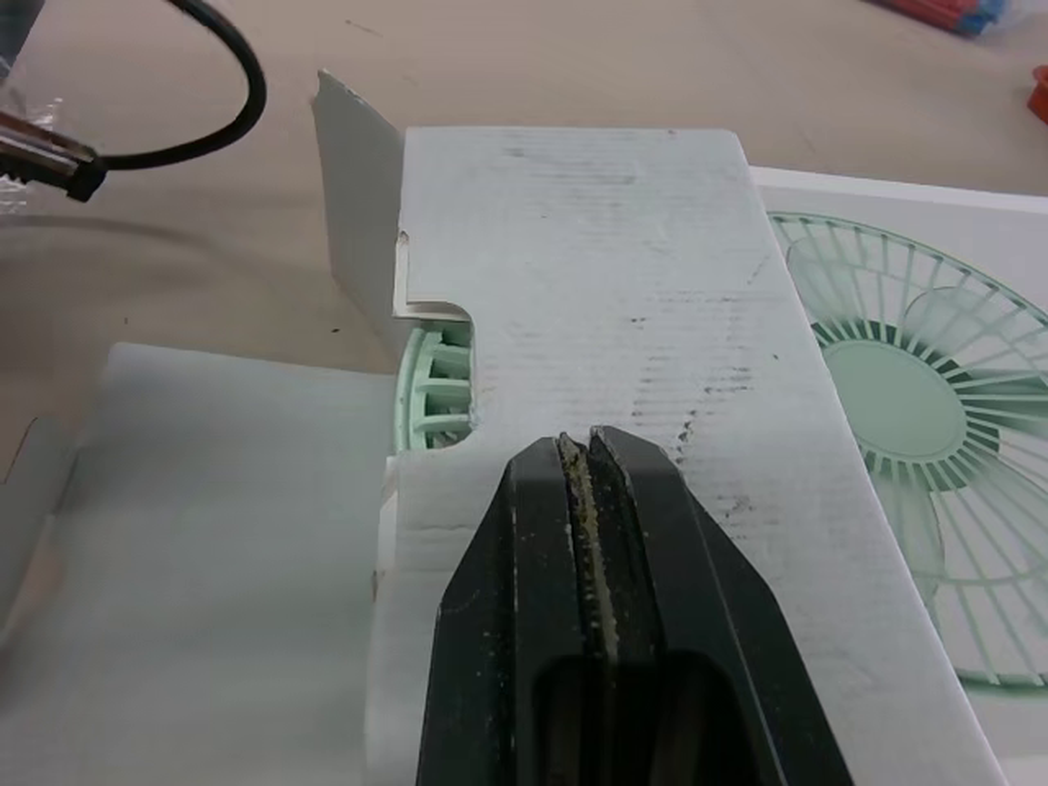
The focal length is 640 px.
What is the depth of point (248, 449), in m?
0.182
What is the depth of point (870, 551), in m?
0.102
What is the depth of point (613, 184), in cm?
14.5
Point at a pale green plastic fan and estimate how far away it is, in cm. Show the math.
Pixel: (438, 374)
Edges: (397, 387), (470, 387)
Apparent size = 470 - 397 = 73 px
Actual size ≈ 1.3 cm
Depth = focal length * actual size / apparent size = 640 * 1.3 / 73 = 11.4 cm
